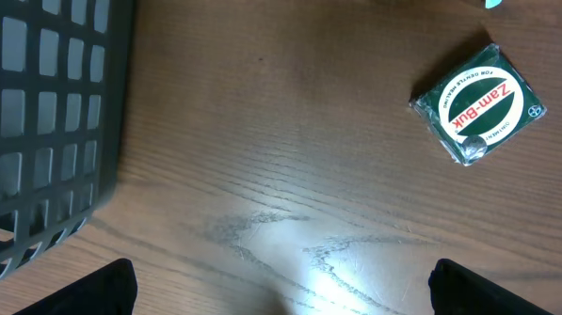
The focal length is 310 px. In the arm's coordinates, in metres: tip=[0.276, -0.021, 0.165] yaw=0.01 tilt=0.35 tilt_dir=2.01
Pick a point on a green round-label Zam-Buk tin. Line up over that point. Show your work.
Green round-label Zam-Buk tin: pixel (481, 104)
Spot straight below the gripper: (308, 180)
Offset right in the image ≈ 0.123 m
Offset up in the image ≈ 0.064 m
Image right, in the arm's axes = (cos(yaw), sin(yaw)) = (cos(0.01), sin(0.01)) = (1.000, 0.010)
Image up, in the arm's axes = (-sin(yaw), cos(yaw)) = (-0.010, 1.000)
Move = offset right × image right + offset up × image up = 0.123 × (1.000, 0.010) + 0.064 × (-0.010, 1.000) = (0.122, 0.065) m
New position = tip + move = (0.276, -0.021) + (0.122, 0.065) = (0.398, 0.044) m
Length of the move = √(0.122² + 0.065²) = 0.138 m
Lined up to begin with (within 0.02 m)? 0.138 ≥ 0.02, so no
